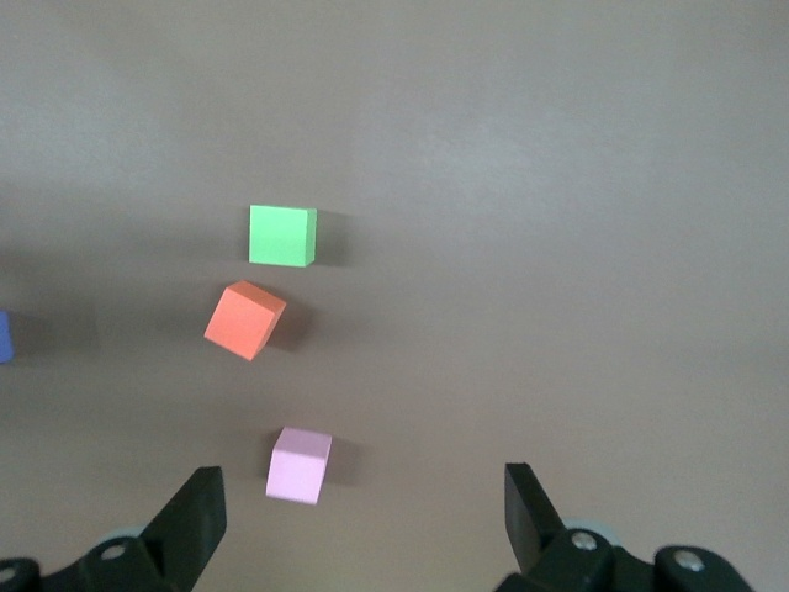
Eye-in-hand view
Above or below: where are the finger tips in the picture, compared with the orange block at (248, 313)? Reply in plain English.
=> In the picture, the finger tips are below the orange block at (248, 313).
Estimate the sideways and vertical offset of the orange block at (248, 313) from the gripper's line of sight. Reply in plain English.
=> Needs 14.7 centimeters left and 0.2 centimeters up to point at the orange block at (248, 313).
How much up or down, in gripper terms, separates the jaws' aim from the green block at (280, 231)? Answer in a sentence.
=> You need 9.0 centimeters up.
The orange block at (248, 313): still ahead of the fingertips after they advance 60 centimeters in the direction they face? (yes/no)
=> no
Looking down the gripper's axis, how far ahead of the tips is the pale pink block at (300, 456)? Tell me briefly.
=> The pale pink block at (300, 456): 37.2 centimeters.
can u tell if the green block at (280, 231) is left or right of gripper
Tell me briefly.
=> Easy: left.
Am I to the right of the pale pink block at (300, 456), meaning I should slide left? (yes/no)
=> yes
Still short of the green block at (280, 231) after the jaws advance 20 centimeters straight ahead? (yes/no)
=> yes
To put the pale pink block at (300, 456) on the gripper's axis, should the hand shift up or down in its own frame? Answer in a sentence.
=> For pointing at the pale pink block at (300, 456), the required vertical shift in the gripper's own frame is down.
